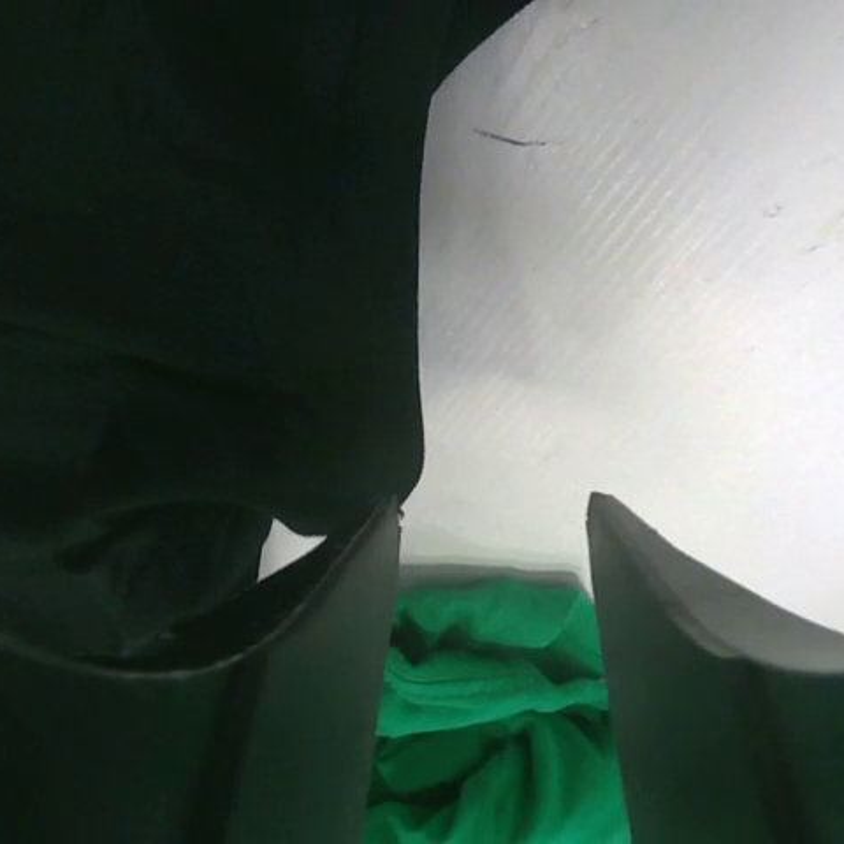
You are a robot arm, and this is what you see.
Compared with the fingertips, the black cloth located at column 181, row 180 sits off to the side by 2.1 inches to the left.
